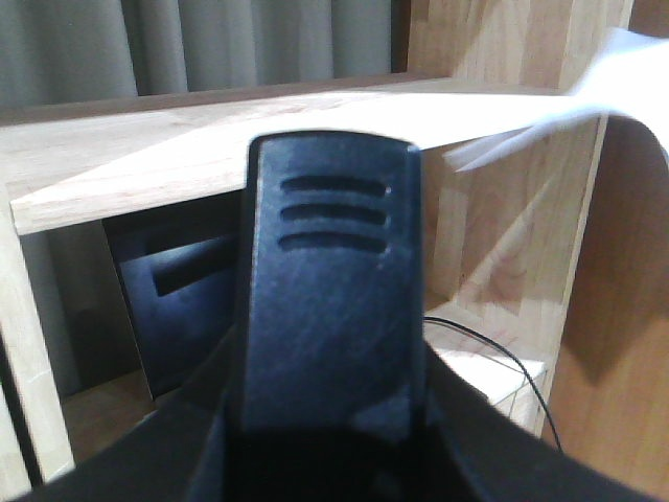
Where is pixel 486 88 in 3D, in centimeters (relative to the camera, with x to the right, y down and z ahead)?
(18.2, -15.5, 57.9)

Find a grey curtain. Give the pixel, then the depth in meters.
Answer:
(210, 43), 0.637 meters

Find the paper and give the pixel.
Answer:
(617, 73)

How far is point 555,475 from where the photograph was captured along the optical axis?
0.06 metres

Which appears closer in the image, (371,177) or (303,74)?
(371,177)

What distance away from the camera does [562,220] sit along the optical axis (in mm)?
625

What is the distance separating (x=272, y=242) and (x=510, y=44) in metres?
0.62

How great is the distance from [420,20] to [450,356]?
462mm

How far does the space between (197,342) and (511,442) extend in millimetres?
582

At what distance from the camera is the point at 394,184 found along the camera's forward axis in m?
0.09

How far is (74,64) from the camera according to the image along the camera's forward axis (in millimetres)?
565

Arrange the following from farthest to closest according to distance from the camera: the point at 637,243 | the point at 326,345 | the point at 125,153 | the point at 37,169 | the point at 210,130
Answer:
the point at 637,243 → the point at 210,130 → the point at 125,153 → the point at 37,169 → the point at 326,345

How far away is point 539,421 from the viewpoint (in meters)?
0.70

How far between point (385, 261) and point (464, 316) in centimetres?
72.6

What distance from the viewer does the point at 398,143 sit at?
0.09 meters

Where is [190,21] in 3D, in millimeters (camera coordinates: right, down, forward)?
(-156, -244, 615)

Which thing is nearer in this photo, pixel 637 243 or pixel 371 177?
pixel 371 177

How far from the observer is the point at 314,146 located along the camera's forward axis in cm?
8.7

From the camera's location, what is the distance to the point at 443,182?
0.77 meters
